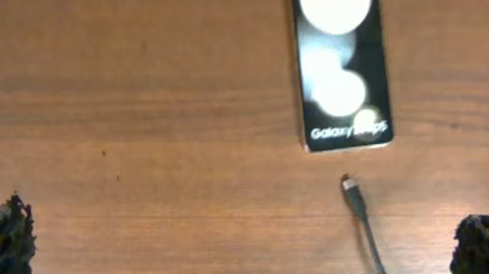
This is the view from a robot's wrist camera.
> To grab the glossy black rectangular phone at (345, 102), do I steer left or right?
right
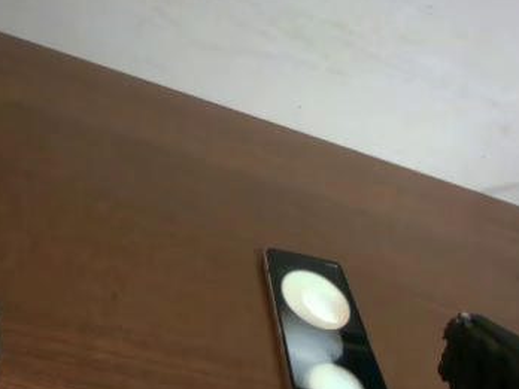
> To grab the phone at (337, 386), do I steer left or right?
right
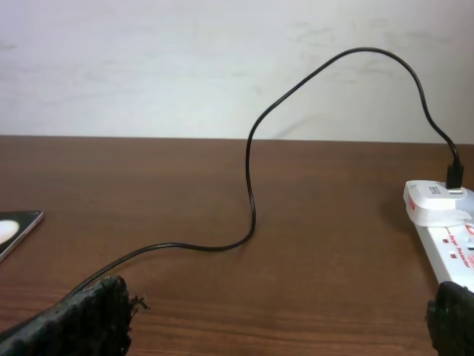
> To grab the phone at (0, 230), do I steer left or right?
left
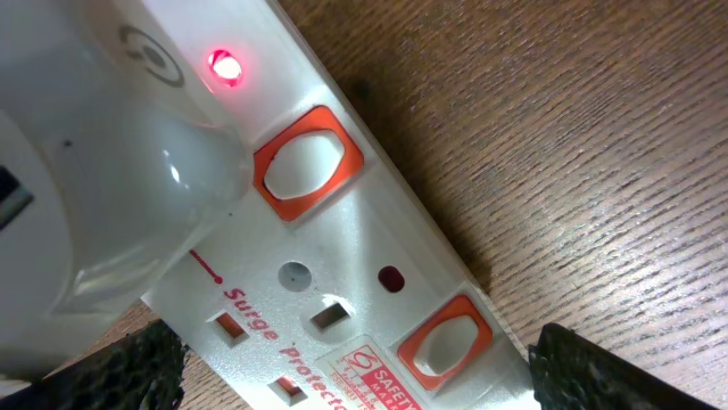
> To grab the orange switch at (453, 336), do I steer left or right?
right
